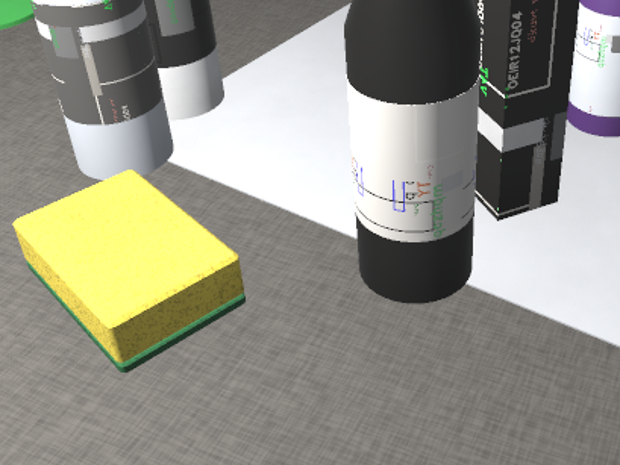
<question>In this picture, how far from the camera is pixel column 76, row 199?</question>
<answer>approximately 18.1 in</answer>
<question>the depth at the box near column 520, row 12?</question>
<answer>approximately 15.2 in</answer>
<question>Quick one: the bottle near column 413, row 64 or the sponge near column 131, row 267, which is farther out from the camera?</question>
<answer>the sponge</answer>
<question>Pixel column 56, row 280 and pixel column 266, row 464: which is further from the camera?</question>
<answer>pixel column 56, row 280</answer>
